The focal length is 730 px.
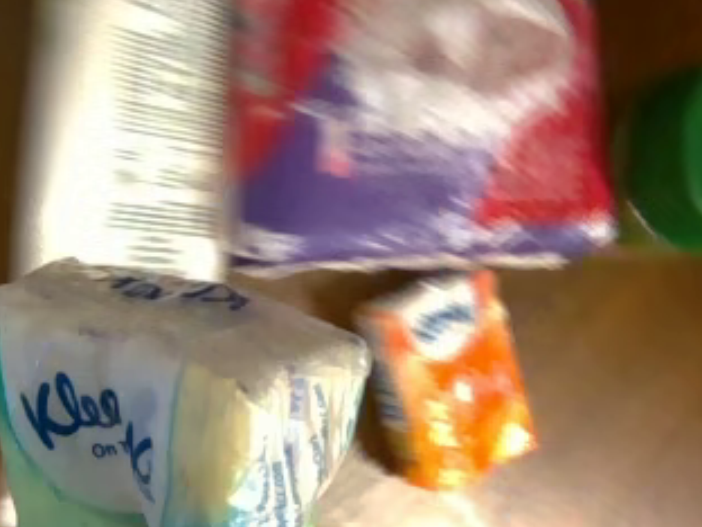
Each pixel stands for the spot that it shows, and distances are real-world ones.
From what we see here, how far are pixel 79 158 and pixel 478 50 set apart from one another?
12.5 centimetres

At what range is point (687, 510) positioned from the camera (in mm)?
389

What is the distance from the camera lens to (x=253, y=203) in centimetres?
22.0

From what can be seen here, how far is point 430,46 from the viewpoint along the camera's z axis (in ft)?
0.752

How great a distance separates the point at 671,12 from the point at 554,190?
7.08 inches

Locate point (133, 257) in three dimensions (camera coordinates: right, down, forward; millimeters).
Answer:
(-64, -2, 210)

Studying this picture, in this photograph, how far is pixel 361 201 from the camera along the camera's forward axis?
8.99 inches

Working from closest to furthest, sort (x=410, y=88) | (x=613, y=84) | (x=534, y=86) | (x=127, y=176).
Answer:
1. (x=127, y=176)
2. (x=410, y=88)
3. (x=534, y=86)
4. (x=613, y=84)

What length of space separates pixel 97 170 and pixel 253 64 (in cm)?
5.7

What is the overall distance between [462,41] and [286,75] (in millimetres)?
55

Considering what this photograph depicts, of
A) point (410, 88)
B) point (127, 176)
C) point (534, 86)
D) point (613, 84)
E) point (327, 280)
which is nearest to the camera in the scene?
point (127, 176)

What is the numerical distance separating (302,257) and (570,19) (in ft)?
0.398

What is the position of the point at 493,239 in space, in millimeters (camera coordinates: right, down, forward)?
(45, -7, 253)

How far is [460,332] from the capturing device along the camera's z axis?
286mm

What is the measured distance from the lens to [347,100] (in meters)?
0.221

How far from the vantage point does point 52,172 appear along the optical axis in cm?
19.8

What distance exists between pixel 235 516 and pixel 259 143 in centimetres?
15.9

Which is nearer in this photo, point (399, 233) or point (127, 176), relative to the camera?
point (127, 176)

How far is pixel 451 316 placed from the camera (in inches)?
11.18

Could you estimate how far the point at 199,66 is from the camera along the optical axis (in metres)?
0.219

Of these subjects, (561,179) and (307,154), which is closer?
(307,154)

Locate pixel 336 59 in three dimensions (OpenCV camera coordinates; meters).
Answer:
(-0.005, -0.059, 0.221)
